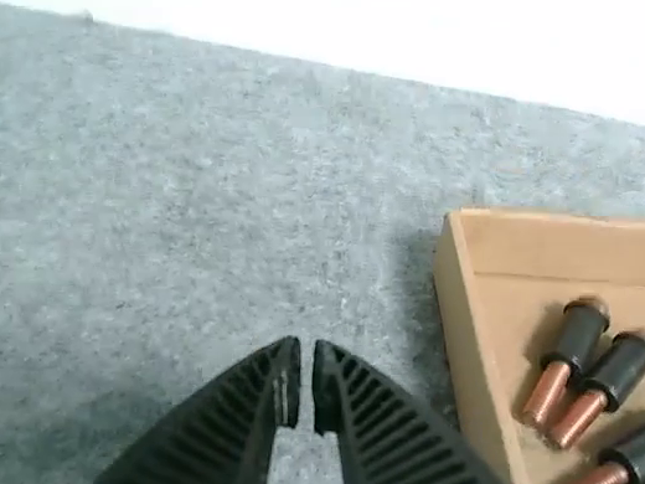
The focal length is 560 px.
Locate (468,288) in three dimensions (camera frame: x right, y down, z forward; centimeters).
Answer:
(5.7, 1.8, 21.7)

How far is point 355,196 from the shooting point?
319mm

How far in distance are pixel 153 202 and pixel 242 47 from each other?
7.88 inches

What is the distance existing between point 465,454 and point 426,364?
15.4cm

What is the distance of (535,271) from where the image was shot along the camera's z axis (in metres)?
0.278

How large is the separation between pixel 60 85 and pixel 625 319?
36.3cm

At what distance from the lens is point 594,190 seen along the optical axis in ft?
1.147

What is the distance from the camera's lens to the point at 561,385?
221 mm

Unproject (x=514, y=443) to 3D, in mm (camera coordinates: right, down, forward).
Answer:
(59, 62, 170)

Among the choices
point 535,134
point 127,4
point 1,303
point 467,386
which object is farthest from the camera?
point 127,4

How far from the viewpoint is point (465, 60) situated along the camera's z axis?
420 mm

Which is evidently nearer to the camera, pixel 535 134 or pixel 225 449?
pixel 225 449

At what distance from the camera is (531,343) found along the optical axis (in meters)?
0.250

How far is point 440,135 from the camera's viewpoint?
37.9 centimetres

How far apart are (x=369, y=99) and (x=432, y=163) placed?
8.3 cm

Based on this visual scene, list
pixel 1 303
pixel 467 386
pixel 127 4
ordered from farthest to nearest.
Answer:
pixel 127 4 → pixel 1 303 → pixel 467 386

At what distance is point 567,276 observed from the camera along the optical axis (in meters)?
0.281

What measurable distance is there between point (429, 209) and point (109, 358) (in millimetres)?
184

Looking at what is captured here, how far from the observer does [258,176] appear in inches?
12.72

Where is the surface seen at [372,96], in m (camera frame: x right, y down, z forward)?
(0.037, -0.107, 0.410)

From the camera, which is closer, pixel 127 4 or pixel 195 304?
pixel 195 304

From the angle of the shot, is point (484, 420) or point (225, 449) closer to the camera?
point (225, 449)
